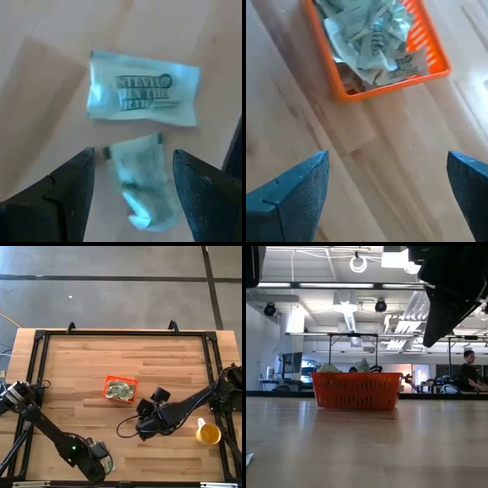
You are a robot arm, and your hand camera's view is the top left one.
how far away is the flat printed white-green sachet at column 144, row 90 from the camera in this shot Approx. 11.4 cm.
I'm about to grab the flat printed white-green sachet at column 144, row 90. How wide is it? Approx. 3.2 cm.
